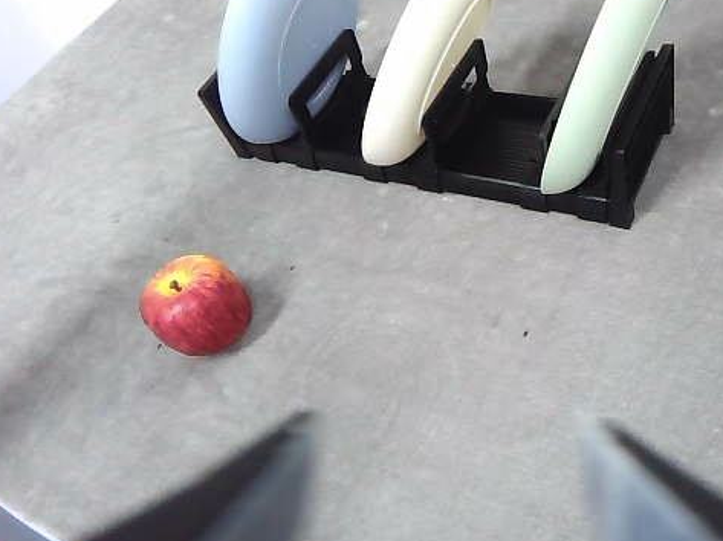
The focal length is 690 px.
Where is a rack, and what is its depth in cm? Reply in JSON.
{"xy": [465, 142], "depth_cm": 60.9}
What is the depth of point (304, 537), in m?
0.436
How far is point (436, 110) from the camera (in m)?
0.538
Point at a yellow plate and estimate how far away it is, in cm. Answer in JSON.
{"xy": [436, 43], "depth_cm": 46.0}
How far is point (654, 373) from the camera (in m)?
0.445
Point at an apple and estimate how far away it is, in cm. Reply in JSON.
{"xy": [197, 306], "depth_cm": 49.9}
